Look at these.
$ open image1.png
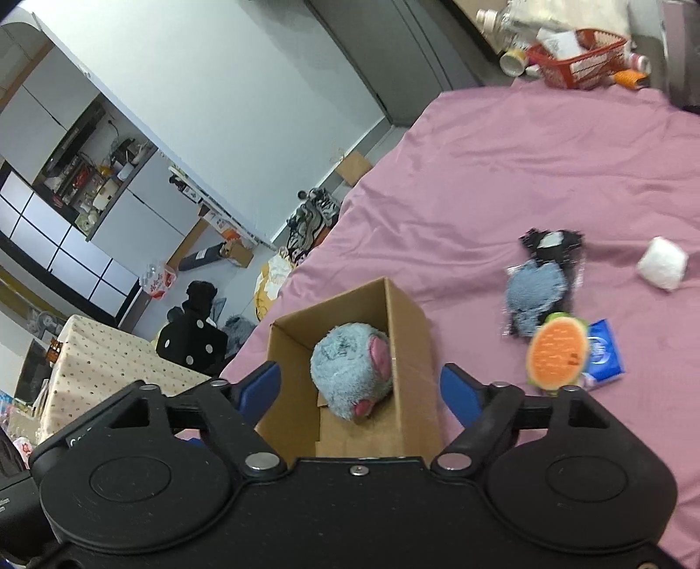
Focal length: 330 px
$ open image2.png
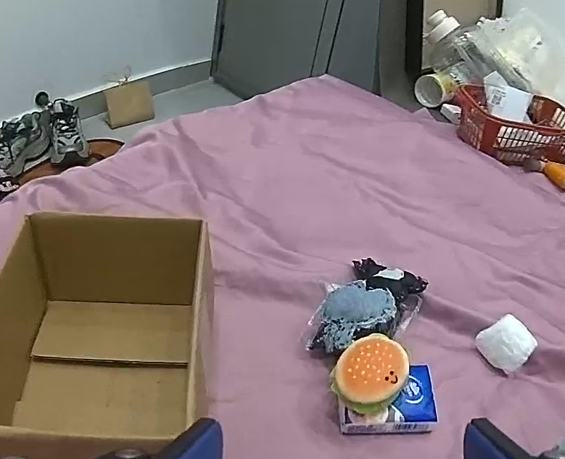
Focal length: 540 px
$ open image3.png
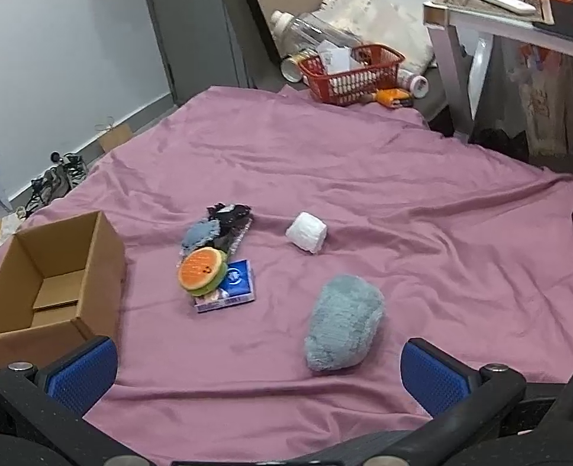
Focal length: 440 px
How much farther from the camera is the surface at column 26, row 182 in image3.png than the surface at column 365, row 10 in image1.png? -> 53.8 centimetres
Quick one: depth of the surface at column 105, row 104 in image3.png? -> approximately 167.9 centimetres
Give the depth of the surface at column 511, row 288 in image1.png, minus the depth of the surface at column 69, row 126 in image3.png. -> -130.2 centimetres
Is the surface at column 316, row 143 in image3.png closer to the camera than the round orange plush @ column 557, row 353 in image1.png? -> no
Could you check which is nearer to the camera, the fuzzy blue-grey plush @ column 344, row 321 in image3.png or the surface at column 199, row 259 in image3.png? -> the fuzzy blue-grey plush @ column 344, row 321 in image3.png
